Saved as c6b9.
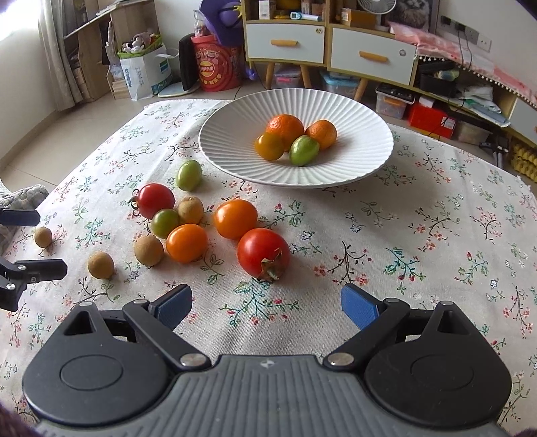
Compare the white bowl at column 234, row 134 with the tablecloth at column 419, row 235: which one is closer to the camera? The tablecloth.
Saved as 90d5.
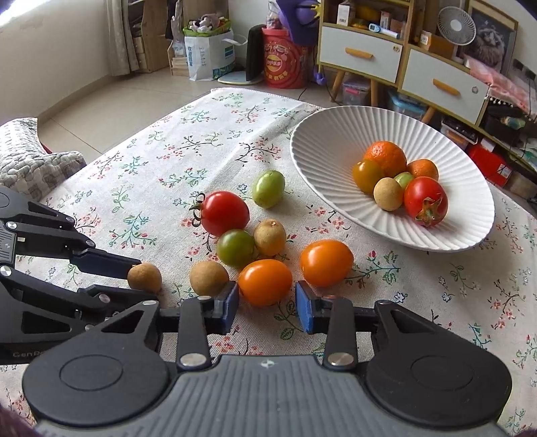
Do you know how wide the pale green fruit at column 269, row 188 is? About 2.7 cm.
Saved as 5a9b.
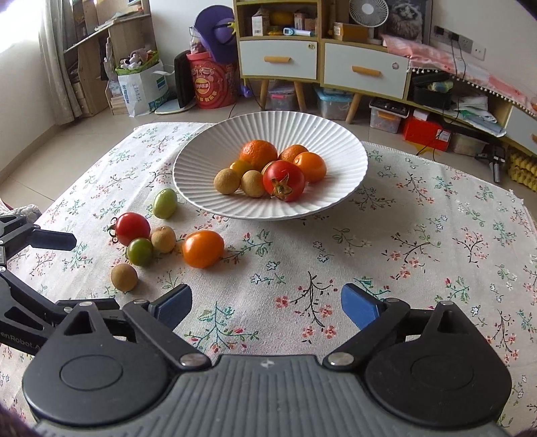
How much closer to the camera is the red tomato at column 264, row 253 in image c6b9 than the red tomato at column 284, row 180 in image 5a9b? 4.1 cm.
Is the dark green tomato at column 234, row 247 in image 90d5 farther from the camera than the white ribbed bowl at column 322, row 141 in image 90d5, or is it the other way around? The white ribbed bowl.
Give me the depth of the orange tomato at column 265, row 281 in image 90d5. About 14.8 cm.
